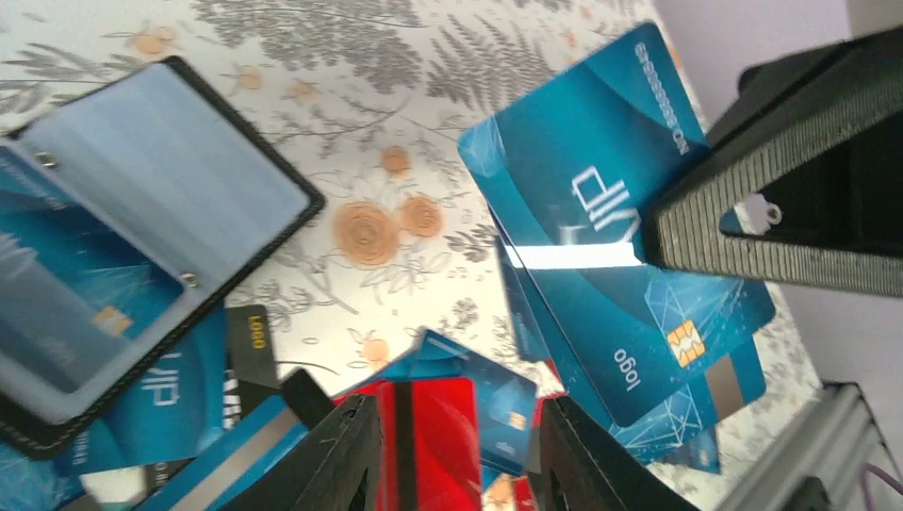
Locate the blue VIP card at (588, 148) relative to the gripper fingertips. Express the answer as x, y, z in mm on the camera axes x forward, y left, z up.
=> (9, -29, 58)
